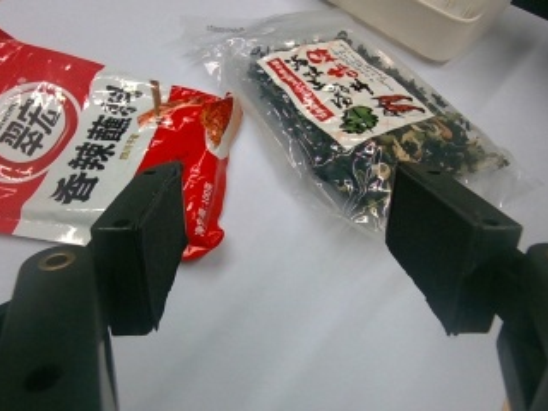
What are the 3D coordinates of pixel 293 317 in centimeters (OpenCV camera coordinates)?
(1.1, 6.5, 21.5)

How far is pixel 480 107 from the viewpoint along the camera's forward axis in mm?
360

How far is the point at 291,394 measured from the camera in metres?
0.192

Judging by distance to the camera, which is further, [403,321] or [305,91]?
[305,91]

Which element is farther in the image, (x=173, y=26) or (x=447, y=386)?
(x=173, y=26)

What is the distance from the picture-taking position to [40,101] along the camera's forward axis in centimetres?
26.2

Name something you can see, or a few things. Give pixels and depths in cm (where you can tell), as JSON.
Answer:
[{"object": "red packet", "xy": [29, 144], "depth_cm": 24.6}, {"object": "clear bag", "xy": [363, 112]}]

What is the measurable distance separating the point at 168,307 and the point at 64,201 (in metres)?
0.092

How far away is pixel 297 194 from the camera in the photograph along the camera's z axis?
10.43 inches

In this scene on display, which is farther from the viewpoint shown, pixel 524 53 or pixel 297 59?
pixel 524 53

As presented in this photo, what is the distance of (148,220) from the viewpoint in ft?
0.258

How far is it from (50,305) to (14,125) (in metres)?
0.246

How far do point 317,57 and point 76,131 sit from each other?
0.206m

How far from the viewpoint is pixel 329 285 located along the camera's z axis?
23.0 centimetres

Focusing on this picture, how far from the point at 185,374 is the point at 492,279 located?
0.159 metres

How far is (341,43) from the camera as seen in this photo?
1.155 ft

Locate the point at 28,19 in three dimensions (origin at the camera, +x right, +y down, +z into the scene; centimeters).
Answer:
(-22.4, -16.9, 33.0)

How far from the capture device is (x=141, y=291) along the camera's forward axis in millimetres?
78
